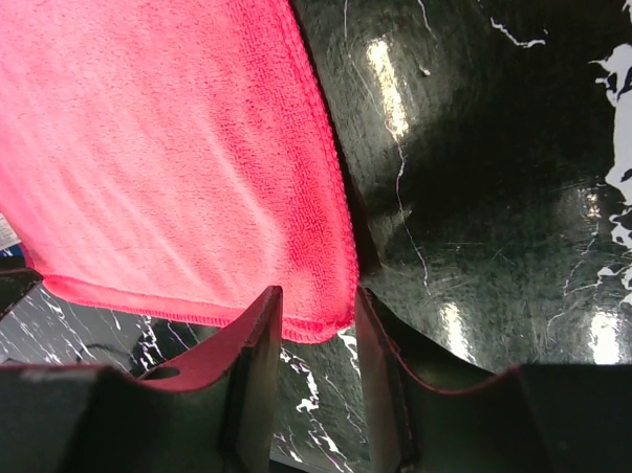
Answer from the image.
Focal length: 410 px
<question>In this picture, how far from the camera is the surface at (415, 388)? In cm, please. Round it. Write numbers in words.</question>
<answer>Six centimetres.</answer>
<question>What distance is the surface at (290, 77) from the camera at? In cm, please. Round it. Write numbers in words.</question>
<answer>Thirteen centimetres.</answer>
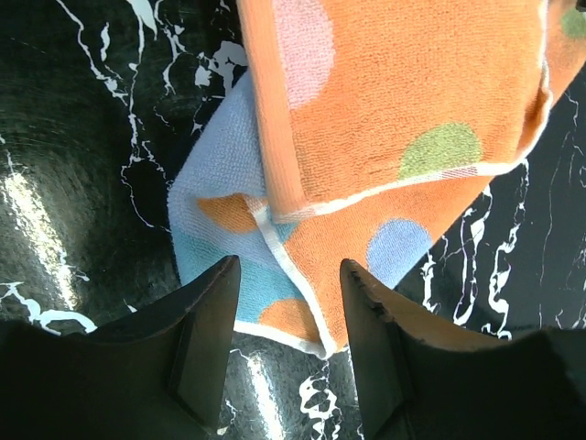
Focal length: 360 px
<question>In this picture, how far from the camera is the surface at (160, 426)? In cm, please. Round it. Write numbers in words.</question>
<answer>Seven centimetres.</answer>
<question>What distance is the surface at (322, 87) from the camera at? In cm, please. Round it. Write numbers in words.</question>
<answer>Thirteen centimetres.</answer>
